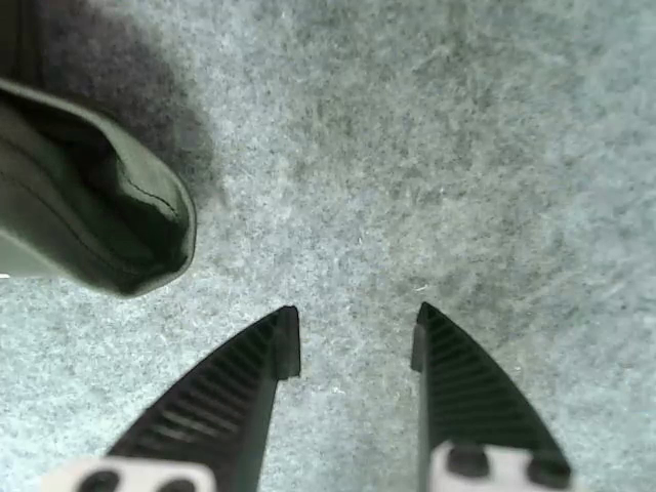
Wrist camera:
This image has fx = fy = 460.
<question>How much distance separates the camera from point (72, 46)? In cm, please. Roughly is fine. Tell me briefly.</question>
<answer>The camera is separated from point (72, 46) by 13 cm.</answer>
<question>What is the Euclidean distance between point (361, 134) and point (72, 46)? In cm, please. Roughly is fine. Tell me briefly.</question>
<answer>Straight-line distance, point (361, 134) to point (72, 46): 8 cm.</answer>
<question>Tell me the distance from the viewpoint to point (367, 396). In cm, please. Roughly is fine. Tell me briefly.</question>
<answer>The scene depth at point (367, 396) is 21 cm.</answer>
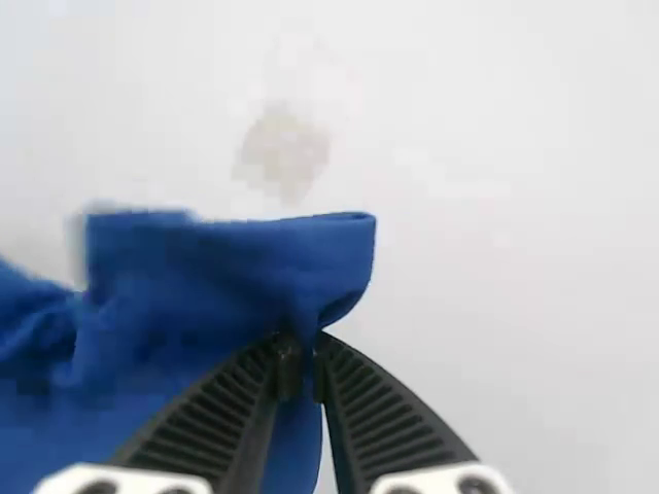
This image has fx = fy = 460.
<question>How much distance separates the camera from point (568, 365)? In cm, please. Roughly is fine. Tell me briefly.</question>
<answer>The camera is separated from point (568, 365) by 36 cm.</answer>
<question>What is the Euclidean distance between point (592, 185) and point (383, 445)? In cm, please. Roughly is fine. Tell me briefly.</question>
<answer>Straight-line distance, point (592, 185) to point (383, 445): 33 cm.</answer>
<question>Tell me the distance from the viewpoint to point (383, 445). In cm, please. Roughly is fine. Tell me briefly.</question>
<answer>The scene depth at point (383, 445) is 9 cm.</answer>
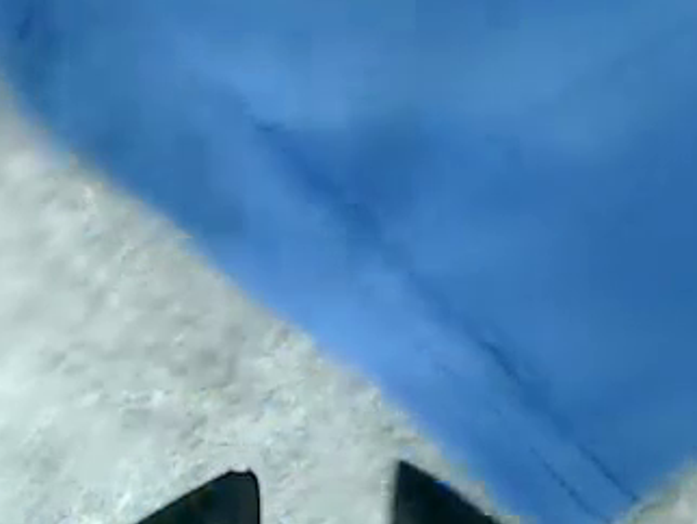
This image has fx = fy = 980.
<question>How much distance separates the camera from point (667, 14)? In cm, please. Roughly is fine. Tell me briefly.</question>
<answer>The camera is separated from point (667, 14) by 14 cm.</answer>
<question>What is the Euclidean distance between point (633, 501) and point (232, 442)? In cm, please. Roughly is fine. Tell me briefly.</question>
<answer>Straight-line distance, point (633, 501) to point (232, 442): 9 cm.</answer>
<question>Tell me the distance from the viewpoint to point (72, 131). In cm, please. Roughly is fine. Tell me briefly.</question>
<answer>The scene depth at point (72, 131) is 13 cm.</answer>
